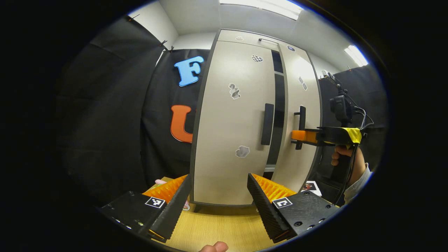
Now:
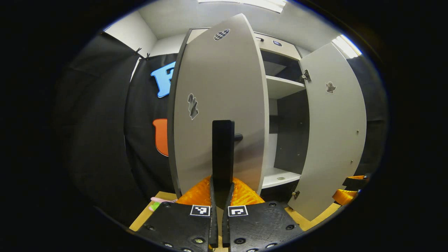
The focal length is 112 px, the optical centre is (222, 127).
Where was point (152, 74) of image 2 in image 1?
[176, 65]
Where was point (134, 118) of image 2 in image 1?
[153, 102]
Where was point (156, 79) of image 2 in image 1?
[179, 69]
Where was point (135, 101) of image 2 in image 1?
[156, 87]
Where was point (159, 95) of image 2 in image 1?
[181, 84]
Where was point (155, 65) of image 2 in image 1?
[178, 58]
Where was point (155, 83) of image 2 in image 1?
[178, 73]
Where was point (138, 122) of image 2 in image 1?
[157, 106]
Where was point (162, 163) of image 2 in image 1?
[173, 148]
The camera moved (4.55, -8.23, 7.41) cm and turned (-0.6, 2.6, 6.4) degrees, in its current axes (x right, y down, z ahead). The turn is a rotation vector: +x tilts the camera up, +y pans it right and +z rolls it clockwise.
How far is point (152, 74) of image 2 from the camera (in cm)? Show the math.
In image 1: (176, 65)
Lens distortion: too large to triangulate
Estimated depth ≈ 61.6 cm
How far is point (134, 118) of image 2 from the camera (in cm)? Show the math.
In image 1: (153, 102)
Lens distortion: too large to triangulate
Estimated depth ≈ 57.8 cm
